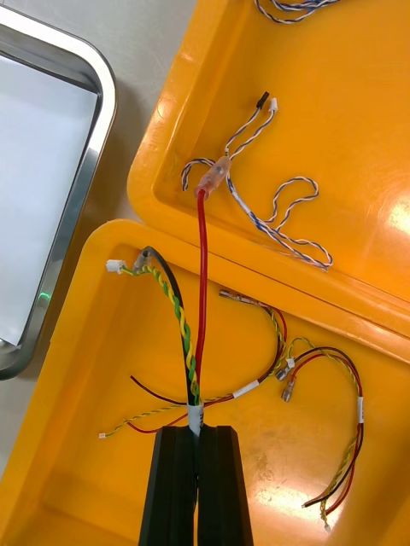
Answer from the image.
Prompt: which one is more distant pixel (x=386, y=442) or pixel (x=250, y=101)
Response: pixel (x=386, y=442)

Prompt: Pixel (x=46, y=182): more than 10 cm from the lens or not? Yes or no?
Response: Yes

Prompt: Depth reading at pixel (x=79, y=159)? In cm, please. Number only.
Response: 25.4

Prompt: Depth of pixel (x=392, y=275) from the viewer? In cm, please. Number only.
Response: 26.1

Prompt: what is distance of pixel (x=214, y=112) to the camera
In cm, please. Number only.
Response: 24.7

Prompt: 20 cm: is pixel (x=375, y=238) farther than that from the camera? Yes or no?
Response: Yes

